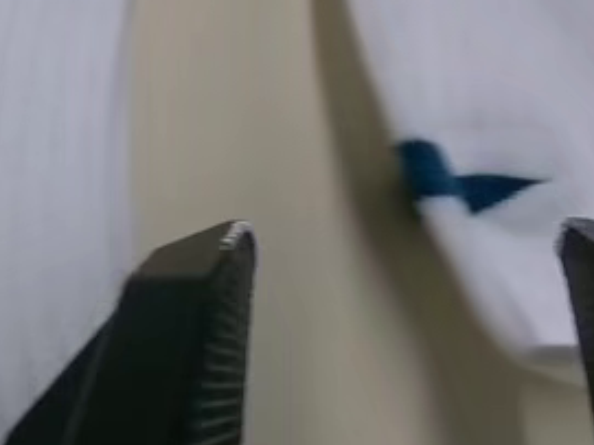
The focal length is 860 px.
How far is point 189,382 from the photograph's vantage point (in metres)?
0.067

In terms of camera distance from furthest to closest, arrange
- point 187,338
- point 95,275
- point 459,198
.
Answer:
point 459,198 → point 95,275 → point 187,338

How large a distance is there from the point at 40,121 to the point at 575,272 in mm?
62

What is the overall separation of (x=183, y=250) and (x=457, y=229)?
0.128 feet

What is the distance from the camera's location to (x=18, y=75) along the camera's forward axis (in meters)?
0.096

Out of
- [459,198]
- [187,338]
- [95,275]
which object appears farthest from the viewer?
[459,198]

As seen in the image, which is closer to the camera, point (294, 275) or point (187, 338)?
point (187, 338)

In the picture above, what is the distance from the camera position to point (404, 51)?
122 mm

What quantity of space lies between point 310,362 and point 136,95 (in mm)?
38

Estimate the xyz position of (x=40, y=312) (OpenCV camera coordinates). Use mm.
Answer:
(-26, 9, 90)

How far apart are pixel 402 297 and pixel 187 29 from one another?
4.4 cm

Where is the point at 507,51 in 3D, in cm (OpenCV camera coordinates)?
(3.2, -2.6, 12.6)

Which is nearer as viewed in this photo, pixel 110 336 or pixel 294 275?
pixel 110 336

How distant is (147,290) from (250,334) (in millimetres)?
25

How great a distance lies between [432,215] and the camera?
0.113 m

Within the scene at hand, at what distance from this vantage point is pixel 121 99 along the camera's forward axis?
0.334 ft

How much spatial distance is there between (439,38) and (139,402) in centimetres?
7.8

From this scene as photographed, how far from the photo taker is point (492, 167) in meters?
0.118

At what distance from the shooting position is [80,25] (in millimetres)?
101

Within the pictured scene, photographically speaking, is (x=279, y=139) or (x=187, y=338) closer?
(x=187, y=338)

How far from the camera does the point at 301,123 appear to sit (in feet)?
0.373

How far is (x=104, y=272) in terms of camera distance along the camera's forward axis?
95mm

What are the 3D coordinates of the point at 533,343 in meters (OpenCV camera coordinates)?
(0.030, 0.015, 0.110)
